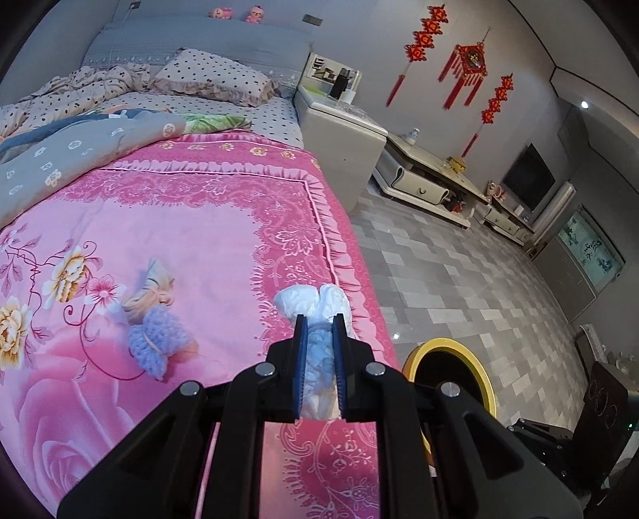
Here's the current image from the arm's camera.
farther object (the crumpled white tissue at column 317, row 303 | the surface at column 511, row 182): the surface at column 511, row 182
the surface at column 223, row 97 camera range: 1119mm
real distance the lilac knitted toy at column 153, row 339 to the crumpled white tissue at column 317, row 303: 173mm
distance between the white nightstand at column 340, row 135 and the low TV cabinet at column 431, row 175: 1325mm
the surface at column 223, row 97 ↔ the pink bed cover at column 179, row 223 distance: 1219mm
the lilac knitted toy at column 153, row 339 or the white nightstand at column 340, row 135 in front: the lilac knitted toy
